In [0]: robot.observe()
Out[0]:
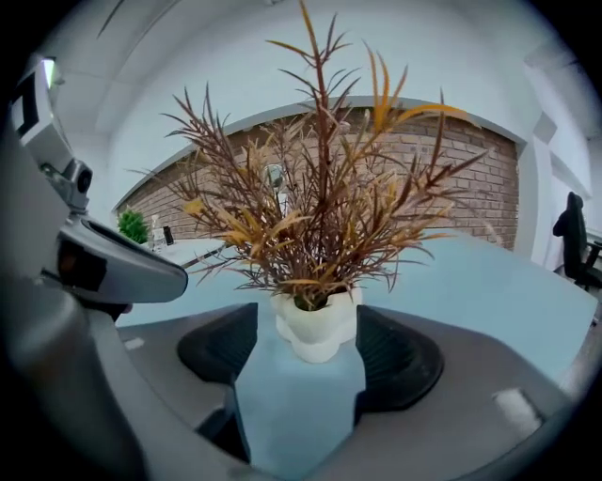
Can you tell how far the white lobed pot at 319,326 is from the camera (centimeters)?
11.0 centimetres

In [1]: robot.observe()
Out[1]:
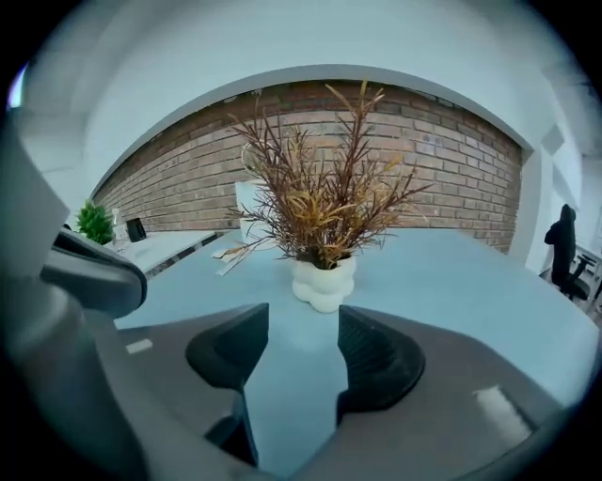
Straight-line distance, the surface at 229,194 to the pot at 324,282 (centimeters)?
66.0 centimetres

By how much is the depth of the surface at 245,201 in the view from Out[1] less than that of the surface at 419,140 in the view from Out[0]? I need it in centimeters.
14.5 centimetres

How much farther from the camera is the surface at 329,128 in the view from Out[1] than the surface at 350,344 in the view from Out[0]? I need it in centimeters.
35.5 centimetres

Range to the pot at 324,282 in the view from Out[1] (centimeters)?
18.0 centimetres

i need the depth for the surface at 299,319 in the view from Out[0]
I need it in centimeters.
11.4 centimetres

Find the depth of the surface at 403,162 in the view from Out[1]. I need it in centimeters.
49.8 centimetres

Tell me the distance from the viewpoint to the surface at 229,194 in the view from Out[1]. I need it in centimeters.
64.0 centimetres

